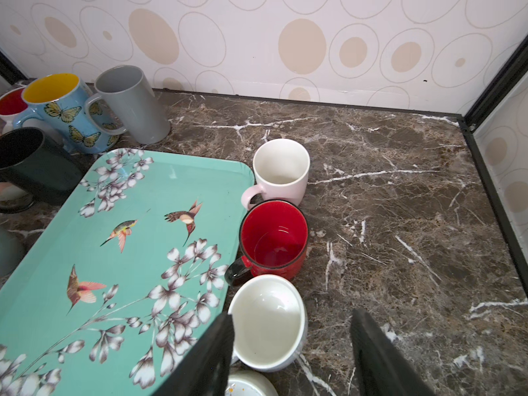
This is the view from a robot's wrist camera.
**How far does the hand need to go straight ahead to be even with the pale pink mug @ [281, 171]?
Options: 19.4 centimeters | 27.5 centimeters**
27.5 centimeters

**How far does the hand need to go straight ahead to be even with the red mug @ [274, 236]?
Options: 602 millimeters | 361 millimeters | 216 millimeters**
216 millimeters

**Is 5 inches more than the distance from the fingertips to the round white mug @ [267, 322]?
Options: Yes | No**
No

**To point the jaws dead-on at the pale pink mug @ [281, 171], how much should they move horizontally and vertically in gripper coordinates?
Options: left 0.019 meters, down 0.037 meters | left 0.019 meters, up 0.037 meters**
left 0.019 meters, down 0.037 meters

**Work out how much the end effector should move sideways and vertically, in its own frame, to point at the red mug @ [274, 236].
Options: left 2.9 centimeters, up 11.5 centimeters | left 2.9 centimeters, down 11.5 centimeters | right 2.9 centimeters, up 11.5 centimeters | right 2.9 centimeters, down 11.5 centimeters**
left 2.9 centimeters, down 11.5 centimeters

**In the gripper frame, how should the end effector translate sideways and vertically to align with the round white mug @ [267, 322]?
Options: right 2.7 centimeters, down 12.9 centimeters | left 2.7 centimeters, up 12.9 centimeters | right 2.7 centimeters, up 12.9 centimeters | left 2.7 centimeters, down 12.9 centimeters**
left 2.7 centimeters, down 12.9 centimeters

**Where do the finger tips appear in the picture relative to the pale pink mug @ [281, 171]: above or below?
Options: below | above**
below

